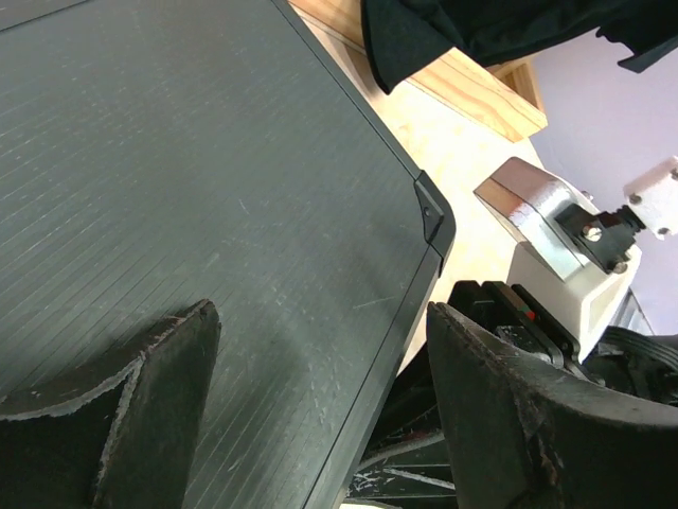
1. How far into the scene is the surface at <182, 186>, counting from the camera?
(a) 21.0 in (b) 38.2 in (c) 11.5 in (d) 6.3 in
d
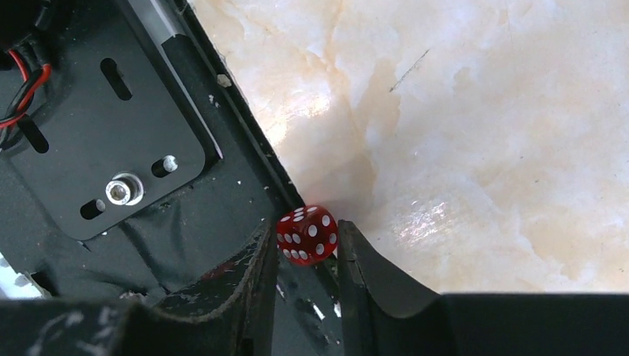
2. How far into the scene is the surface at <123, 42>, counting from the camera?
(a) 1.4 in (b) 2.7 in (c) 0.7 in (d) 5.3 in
d
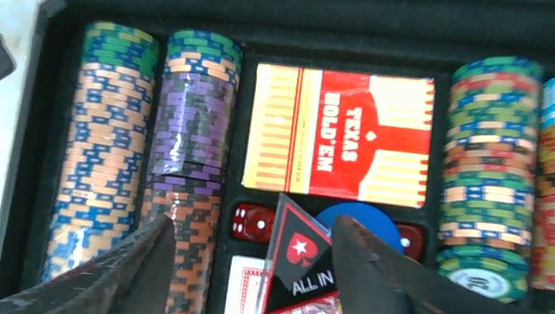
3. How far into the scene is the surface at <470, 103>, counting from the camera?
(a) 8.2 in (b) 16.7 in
a
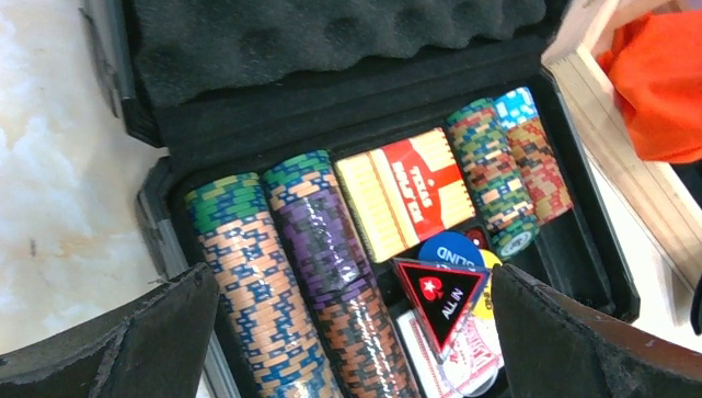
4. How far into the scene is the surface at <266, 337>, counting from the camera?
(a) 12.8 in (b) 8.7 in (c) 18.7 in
b
